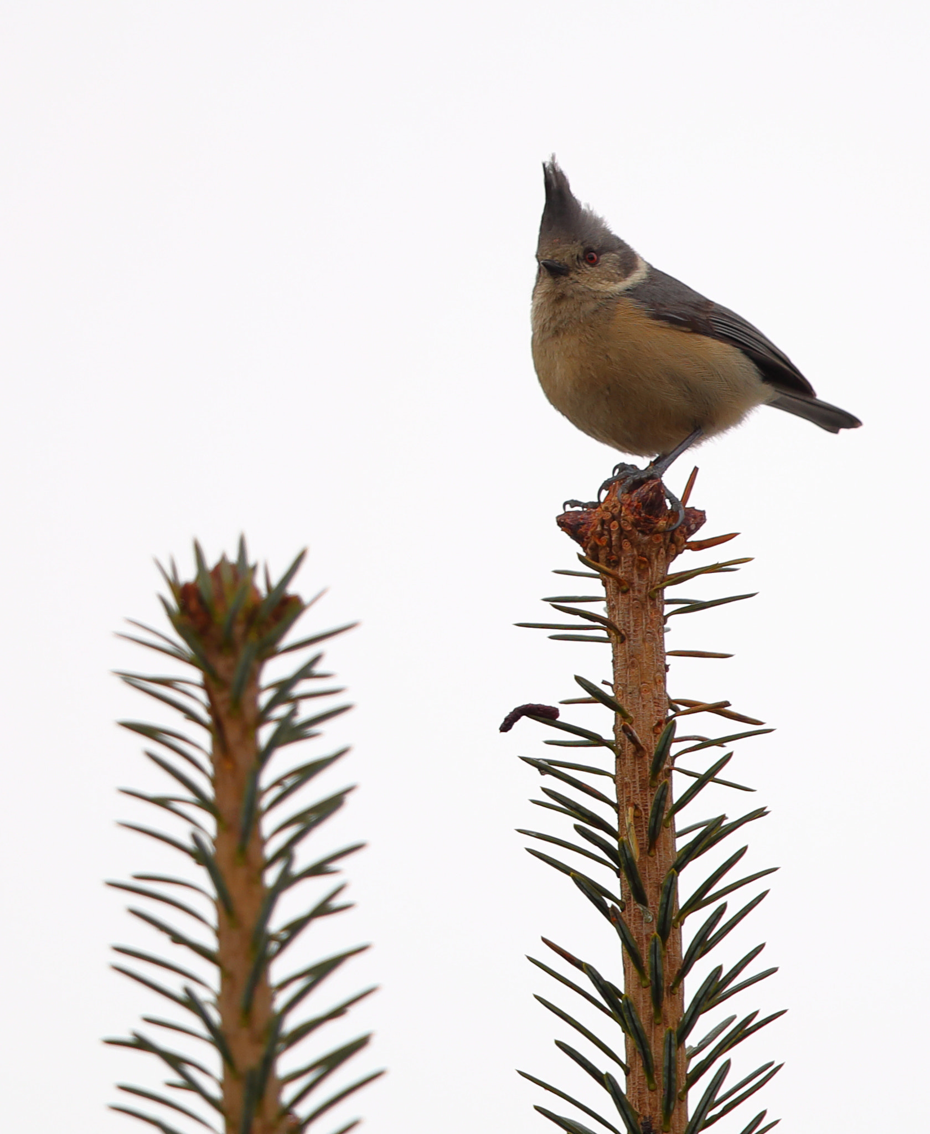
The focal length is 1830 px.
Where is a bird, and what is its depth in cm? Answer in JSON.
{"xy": [645, 346], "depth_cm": 50.6}
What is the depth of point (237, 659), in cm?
25.0
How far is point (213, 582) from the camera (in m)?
0.25
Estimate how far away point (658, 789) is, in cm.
29.5
